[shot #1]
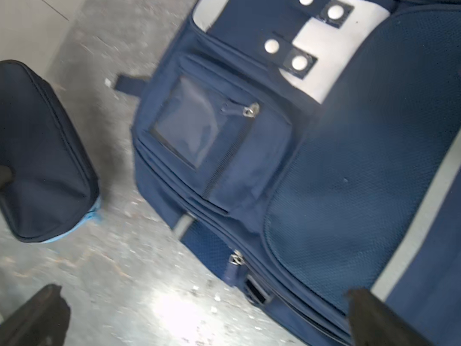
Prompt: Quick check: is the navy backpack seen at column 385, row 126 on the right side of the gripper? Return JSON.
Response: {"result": true}

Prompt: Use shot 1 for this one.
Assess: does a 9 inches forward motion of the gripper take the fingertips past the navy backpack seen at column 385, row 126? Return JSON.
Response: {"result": true}

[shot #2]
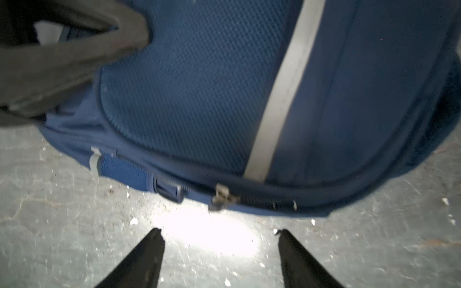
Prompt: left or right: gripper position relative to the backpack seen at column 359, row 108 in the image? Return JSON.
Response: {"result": "left"}

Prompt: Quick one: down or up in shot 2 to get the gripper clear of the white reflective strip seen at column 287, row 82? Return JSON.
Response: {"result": "down"}

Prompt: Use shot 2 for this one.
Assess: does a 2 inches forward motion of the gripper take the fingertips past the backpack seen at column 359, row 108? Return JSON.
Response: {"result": true}

